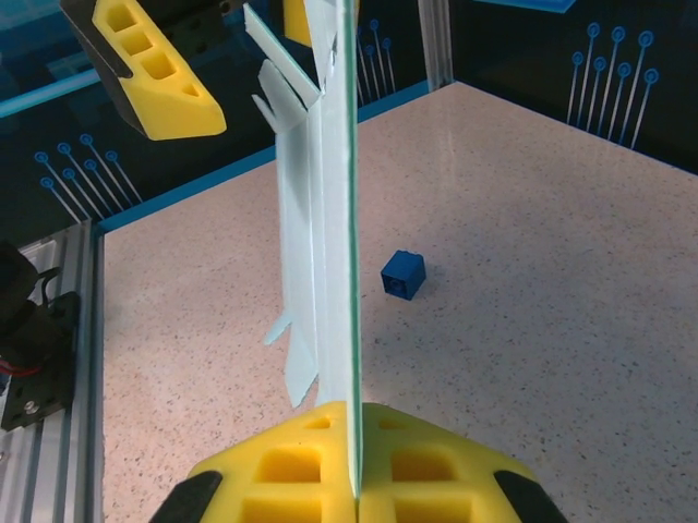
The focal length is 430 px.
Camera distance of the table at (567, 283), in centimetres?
42.2 cm
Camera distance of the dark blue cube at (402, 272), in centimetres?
44.2 cm
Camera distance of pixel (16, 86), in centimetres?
61.8 cm
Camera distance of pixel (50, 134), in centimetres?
66.6 cm
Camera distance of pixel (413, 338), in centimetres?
41.7 cm
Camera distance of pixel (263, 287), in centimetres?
52.1 cm
